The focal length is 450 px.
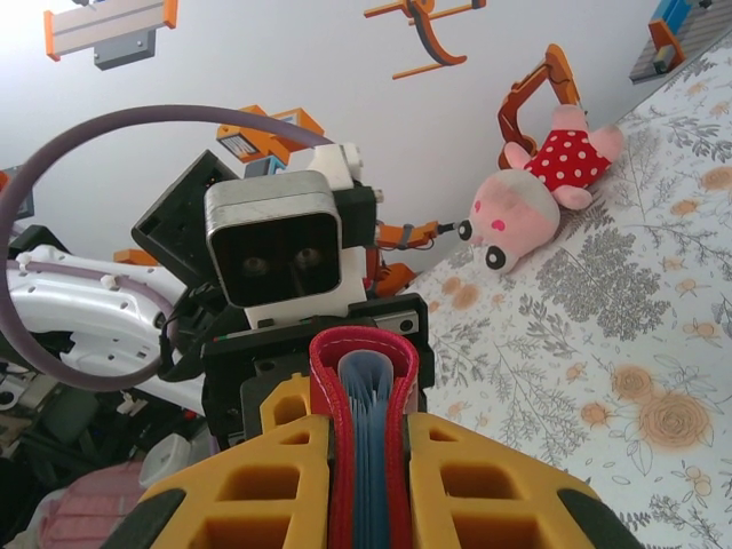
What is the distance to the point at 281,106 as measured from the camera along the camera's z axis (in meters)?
0.618

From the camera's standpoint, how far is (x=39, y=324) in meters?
0.359

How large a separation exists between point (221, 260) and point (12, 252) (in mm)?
340

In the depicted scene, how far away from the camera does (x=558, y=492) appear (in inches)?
2.42

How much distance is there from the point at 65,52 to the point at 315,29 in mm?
315

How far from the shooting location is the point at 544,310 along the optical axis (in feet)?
1.556

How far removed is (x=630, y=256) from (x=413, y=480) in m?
0.452

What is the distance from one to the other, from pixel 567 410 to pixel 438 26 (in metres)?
0.487

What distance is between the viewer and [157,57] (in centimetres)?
57.5

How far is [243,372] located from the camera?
0.179 meters

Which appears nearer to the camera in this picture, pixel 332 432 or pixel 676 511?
pixel 332 432

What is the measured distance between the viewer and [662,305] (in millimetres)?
384

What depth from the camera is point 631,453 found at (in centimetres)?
33.2

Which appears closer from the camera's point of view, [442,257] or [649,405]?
[649,405]

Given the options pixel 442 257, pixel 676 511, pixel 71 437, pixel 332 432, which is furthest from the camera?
pixel 71 437

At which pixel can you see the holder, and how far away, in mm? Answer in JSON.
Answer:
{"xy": [324, 378], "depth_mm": 93}

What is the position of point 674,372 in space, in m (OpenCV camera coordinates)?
(0.238, 0.076, 0.345)

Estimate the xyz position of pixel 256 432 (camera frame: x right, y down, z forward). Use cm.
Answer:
(-3.6, 5.3, 14.8)
